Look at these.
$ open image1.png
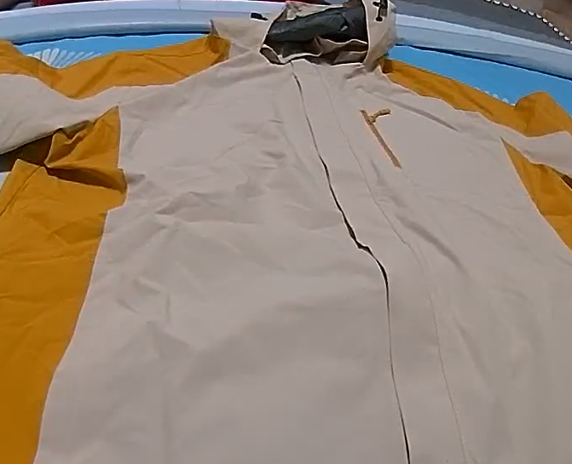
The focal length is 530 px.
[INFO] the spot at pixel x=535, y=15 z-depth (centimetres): 145.0
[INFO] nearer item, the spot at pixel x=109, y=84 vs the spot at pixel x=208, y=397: spot at pixel x=208, y=397
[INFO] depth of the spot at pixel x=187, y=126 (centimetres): 52.0
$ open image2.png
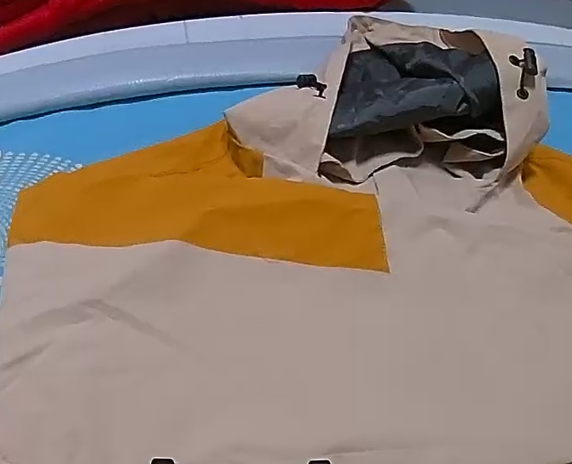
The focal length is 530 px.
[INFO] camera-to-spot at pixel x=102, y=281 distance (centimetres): 30.6
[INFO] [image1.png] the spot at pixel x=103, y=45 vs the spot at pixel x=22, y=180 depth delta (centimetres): 32.8
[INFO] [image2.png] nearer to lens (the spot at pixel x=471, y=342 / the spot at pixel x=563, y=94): spot at pixel x=471, y=342
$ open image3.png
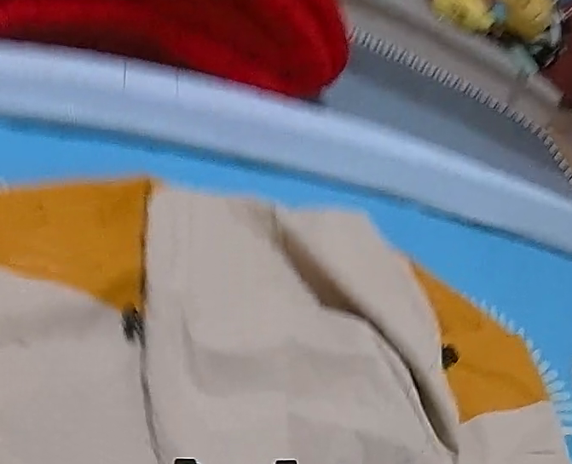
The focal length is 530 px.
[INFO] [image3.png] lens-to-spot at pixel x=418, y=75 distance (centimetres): 119.8
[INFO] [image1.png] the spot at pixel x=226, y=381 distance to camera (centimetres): 28.8
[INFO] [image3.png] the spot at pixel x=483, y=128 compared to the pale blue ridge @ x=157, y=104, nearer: pale blue ridge @ x=157, y=104
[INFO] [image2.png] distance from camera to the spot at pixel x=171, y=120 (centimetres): 49.6
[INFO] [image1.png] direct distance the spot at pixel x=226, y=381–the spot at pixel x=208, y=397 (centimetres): 1.6
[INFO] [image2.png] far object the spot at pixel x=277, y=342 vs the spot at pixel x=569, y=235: spot at pixel x=569, y=235
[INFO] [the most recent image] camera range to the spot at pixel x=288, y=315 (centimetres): 39.6
